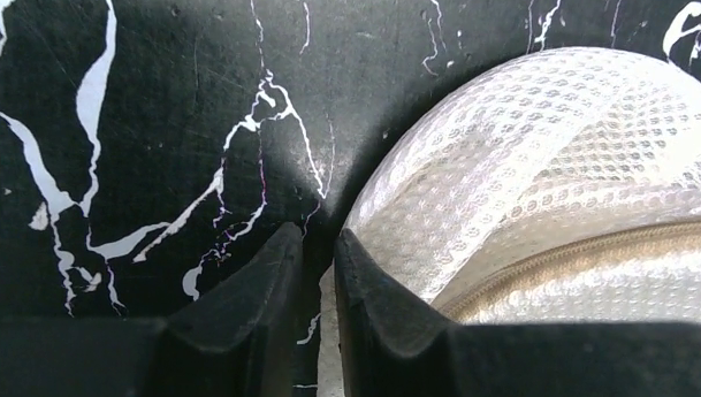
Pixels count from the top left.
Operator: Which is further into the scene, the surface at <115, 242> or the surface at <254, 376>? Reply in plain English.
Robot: The surface at <115, 242> is further.
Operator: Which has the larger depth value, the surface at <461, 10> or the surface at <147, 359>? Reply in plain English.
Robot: The surface at <461, 10> is more distant.
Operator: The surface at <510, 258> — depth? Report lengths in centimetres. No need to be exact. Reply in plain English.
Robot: That's 14cm.
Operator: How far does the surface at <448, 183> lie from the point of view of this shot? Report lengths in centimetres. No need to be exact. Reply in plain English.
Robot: That's 14cm.
